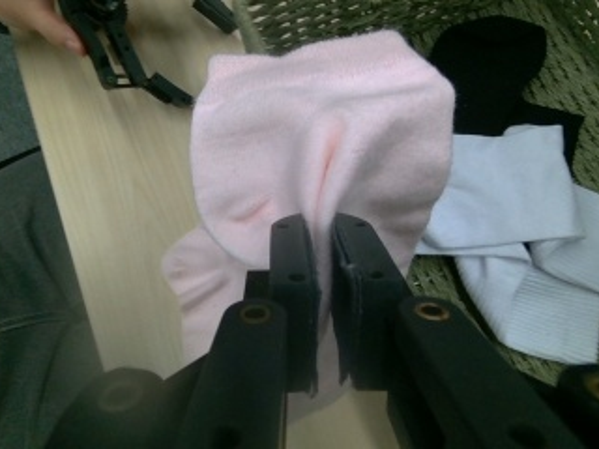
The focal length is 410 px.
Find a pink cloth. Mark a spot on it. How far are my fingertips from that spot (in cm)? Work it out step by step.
Where the fingertips would meet: at (314, 247), depth ≈ 11.2 cm
Pink cloth: at (322, 124), depth ≈ 11.4 cm
Ahead = object depth − fingertip depth = 11.4 − 11.2 = 0.2 cm
Right of the fingertips ≈ 0.3 cm
Down from the fingertips ≈ -3.4 cm
Distance = √(ahead² + right² + down²) = √(0.2² + 0.3² + (-3.4)²) = 3.4 cm
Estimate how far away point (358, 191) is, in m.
0.124
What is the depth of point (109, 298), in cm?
32.6
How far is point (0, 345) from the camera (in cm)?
39.2
